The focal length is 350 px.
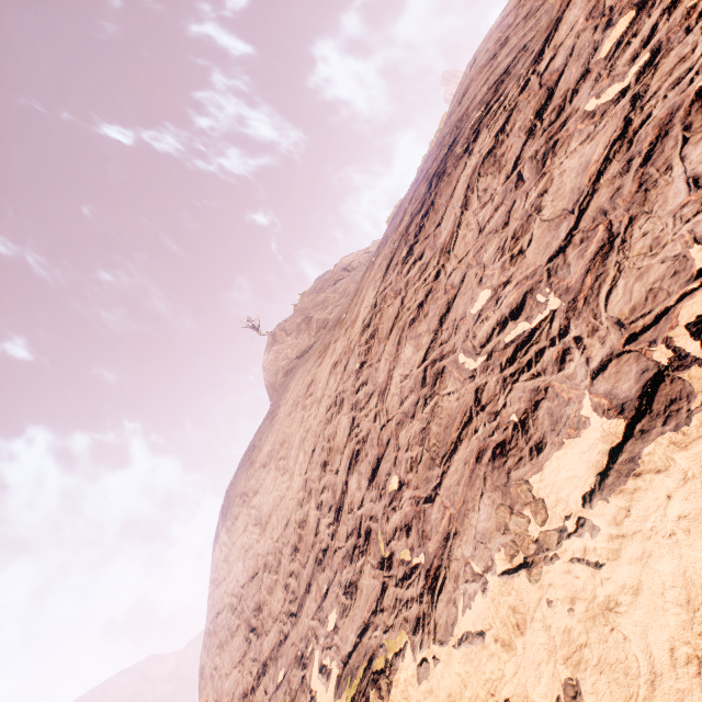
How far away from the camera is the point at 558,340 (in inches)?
113

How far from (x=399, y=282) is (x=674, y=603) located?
703 cm

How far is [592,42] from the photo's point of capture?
4.04 metres

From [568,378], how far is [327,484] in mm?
7548

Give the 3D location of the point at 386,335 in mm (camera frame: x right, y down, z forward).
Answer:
(788, -352, 7758)

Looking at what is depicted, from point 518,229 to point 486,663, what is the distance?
4.19m

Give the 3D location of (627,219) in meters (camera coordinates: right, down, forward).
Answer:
(2.04, -0.97, 2.59)

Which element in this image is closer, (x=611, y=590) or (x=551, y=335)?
(x=611, y=590)

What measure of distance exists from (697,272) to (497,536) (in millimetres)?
2194

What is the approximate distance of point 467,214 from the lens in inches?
229

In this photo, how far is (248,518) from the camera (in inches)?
599

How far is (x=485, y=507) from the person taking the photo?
309cm

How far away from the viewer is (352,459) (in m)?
7.75

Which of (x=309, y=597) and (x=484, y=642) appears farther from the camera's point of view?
(x=309, y=597)

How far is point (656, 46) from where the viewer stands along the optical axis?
3027 millimetres

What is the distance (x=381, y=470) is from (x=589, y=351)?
14.1 ft

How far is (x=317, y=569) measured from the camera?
829 centimetres

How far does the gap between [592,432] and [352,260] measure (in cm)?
3273

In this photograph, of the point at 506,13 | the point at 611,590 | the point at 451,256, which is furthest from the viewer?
the point at 506,13

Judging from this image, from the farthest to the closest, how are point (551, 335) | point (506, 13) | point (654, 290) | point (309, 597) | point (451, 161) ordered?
1. point (506, 13)
2. point (309, 597)
3. point (451, 161)
4. point (551, 335)
5. point (654, 290)

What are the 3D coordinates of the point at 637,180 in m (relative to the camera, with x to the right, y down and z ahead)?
(2.16, -1.29, 2.65)

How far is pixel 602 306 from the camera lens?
2.53 meters

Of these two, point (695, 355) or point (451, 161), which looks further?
point (451, 161)
